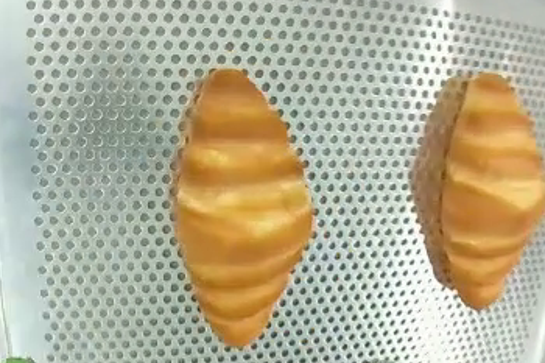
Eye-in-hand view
Q: Is the width of the golden croissant-shaped bread located at (242,195) above 10 centimetres? Write 1 for yes and 0 for no.
A: 0
Q: How long do you think the golden croissant-shaped bread located at (242,195) is?
A: About 14.3 centimetres.
